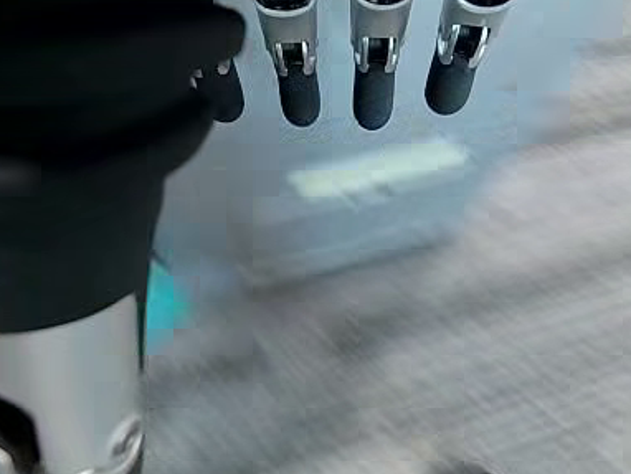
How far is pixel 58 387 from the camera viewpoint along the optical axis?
0.071 meters

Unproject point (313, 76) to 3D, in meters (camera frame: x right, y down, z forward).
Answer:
(-0.001, -0.049, 0.160)

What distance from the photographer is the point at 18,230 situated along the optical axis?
2.25 inches

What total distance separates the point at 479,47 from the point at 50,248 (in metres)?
0.120

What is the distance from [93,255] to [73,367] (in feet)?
0.058

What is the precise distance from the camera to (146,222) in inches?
2.75

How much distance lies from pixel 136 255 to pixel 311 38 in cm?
10.0

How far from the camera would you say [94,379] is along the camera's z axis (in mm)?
74

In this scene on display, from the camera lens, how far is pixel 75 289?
2.54 inches

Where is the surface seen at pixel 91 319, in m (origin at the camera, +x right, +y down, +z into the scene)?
(-0.029, 0.011, 0.068)

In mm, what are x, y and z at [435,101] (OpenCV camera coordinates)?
(36, -41, 157)

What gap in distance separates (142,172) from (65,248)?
0.012m

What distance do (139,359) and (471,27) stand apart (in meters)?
0.111

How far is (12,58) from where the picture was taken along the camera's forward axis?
0.155 feet

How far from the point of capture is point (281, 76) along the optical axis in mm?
160

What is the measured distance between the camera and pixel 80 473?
0.266 ft

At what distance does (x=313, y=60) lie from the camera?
0.155 meters
